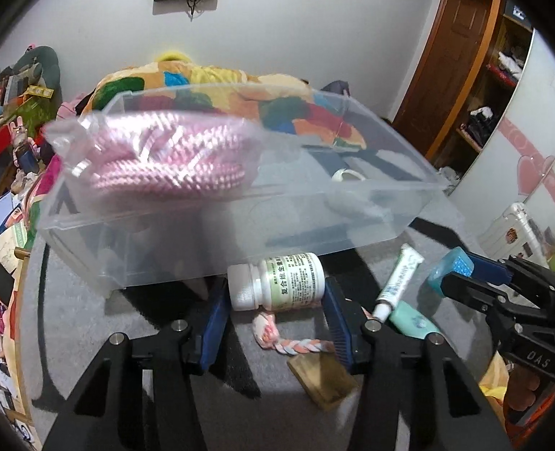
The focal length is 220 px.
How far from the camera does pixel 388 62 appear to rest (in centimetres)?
149.1

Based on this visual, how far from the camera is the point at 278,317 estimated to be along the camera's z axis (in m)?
0.13

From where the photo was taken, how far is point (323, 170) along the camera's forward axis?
0.23m

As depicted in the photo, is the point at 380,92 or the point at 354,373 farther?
the point at 380,92

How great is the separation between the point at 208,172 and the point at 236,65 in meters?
1.68

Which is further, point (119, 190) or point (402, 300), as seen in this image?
point (402, 300)

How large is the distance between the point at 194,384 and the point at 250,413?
0.115 ft

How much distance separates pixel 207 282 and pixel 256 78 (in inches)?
31.54

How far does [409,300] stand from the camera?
15.0 centimetres

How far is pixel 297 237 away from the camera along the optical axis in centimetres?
12.9

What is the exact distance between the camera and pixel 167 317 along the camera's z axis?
0.11 m

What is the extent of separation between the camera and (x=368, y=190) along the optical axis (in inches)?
4.26

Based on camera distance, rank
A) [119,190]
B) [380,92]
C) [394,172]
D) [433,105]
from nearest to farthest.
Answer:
[119,190] → [394,172] → [433,105] → [380,92]

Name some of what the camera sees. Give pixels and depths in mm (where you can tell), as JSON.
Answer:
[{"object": "brass tag", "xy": [322, 380], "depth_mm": 98}, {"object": "braided cord", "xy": [295, 346]}, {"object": "clear plastic bin", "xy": [241, 225]}, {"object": "bagged pink rope", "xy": [169, 156]}, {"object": "white pill bottle", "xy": [277, 281], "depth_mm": 111}]

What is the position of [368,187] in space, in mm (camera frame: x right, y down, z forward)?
(47, -20, 107)

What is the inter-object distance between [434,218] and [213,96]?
281mm

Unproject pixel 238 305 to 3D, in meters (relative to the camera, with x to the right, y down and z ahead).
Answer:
(-0.020, 0.041, 0.109)

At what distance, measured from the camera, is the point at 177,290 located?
126 mm
